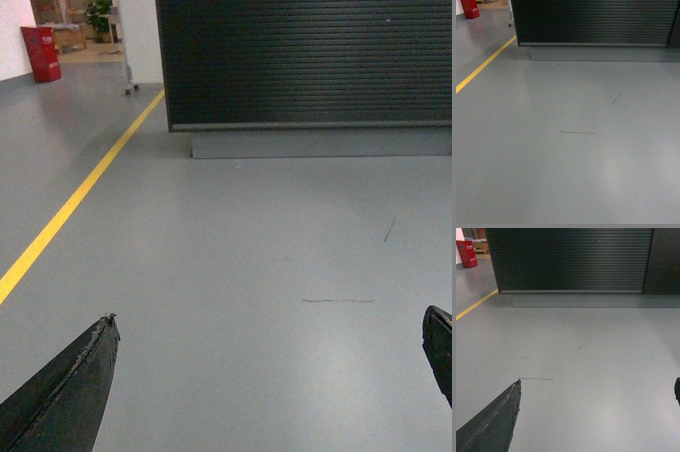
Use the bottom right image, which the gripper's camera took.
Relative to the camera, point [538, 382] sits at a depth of 38.1 inches.
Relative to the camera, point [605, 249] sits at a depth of 62.1 inches.
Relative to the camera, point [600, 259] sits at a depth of 63.7 inches.
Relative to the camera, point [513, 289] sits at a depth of 71.4 inches.
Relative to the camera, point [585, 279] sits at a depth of 67.3 inches.
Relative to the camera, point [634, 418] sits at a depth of 29.9 inches.
